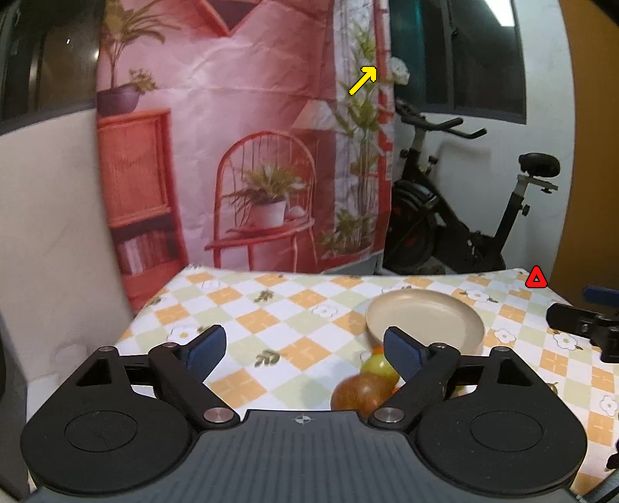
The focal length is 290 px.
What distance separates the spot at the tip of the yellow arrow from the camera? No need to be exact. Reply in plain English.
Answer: The depth of the spot at the tip of the yellow arrow is 1076 mm.
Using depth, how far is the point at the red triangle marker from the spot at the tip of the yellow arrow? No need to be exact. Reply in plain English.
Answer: The 3D distance between the point at the red triangle marker and the spot at the tip of the yellow arrow comes to 1336 mm.
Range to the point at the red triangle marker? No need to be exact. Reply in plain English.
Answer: The camera is separated from the point at the red triangle marker by 1175 mm.
